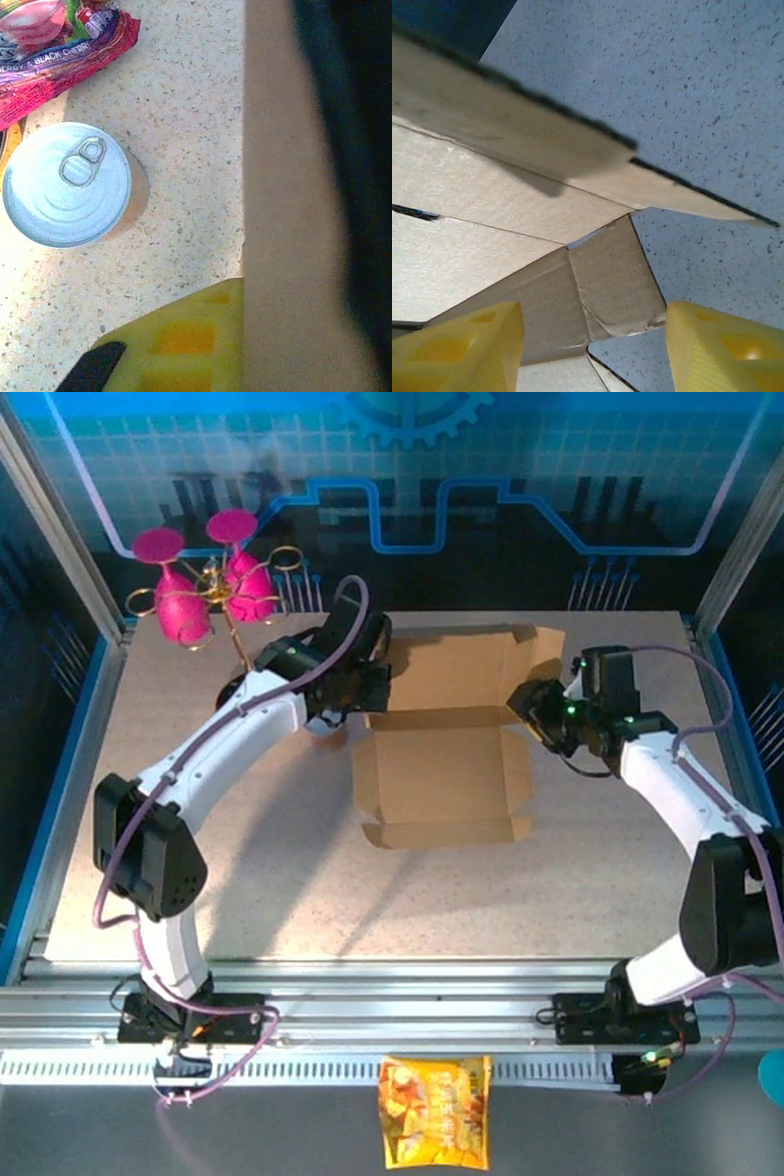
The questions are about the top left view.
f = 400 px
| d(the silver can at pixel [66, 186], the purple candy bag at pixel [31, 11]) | 14 cm. |
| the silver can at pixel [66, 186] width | 7 cm. |
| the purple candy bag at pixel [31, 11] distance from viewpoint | 28 cm. |
